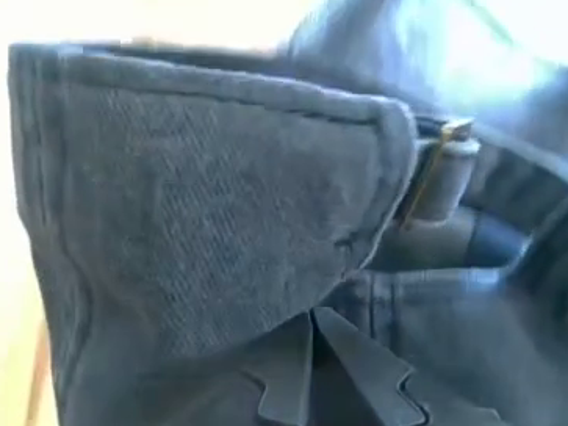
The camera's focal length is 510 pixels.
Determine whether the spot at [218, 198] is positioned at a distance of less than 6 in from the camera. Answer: Yes.
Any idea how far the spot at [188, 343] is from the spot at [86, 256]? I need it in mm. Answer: 25 mm.
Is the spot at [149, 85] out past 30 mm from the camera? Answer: Yes.
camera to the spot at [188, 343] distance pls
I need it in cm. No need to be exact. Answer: 9 cm.
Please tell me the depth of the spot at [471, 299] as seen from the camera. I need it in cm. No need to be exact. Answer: 16 cm.
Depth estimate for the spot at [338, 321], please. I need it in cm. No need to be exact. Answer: 10 cm.
